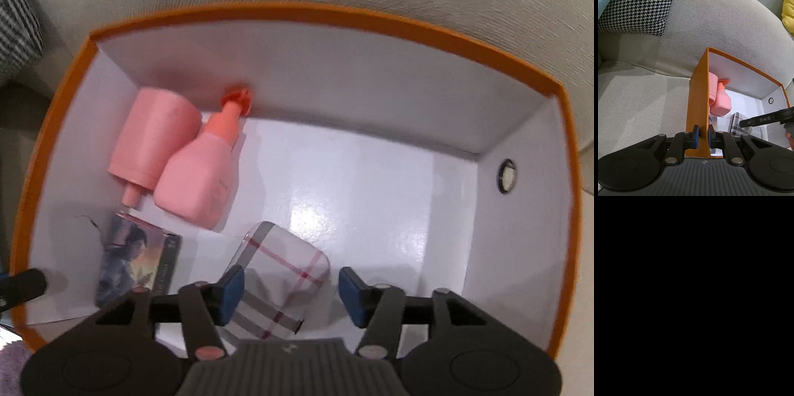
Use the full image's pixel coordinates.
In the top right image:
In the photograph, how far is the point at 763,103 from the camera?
0.344 metres

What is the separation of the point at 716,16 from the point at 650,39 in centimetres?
15.2

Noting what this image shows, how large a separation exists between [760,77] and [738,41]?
11.2cm

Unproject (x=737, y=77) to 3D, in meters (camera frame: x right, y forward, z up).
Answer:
(0.106, 0.279, 0.053)

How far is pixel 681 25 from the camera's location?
0.676ft

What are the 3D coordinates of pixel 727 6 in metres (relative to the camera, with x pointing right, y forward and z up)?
(0.065, 0.184, 0.202)

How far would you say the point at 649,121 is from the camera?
0.215 meters

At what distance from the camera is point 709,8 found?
0.610 feet

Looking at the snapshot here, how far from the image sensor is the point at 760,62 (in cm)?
27.9

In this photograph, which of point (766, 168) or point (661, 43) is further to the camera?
point (661, 43)

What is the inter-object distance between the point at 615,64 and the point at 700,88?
0.236 metres

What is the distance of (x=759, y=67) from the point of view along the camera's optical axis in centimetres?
29.0

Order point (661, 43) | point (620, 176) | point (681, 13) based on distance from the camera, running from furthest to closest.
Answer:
1. point (661, 43)
2. point (681, 13)
3. point (620, 176)

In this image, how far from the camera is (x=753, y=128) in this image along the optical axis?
28.2 centimetres

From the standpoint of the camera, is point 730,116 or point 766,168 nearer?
point 766,168

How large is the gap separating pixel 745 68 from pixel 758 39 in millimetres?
92

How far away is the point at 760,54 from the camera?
26.3 cm
